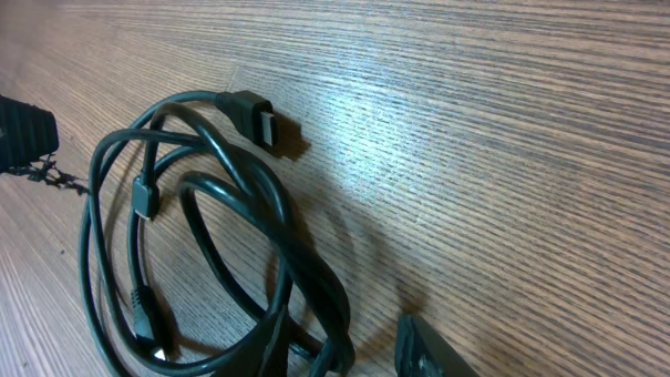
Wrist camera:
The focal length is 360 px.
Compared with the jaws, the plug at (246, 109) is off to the left.
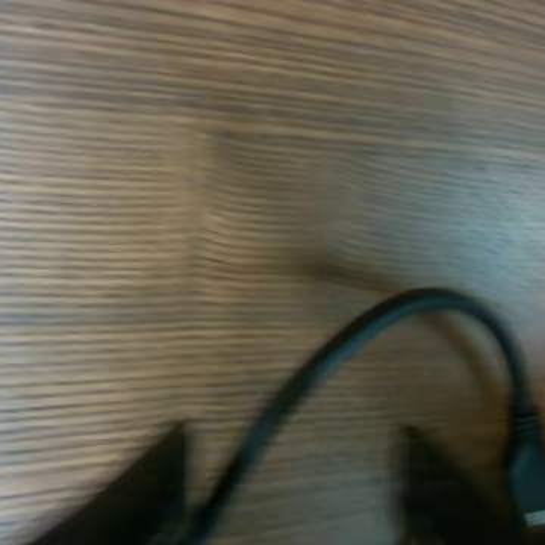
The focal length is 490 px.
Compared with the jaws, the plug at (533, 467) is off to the right.
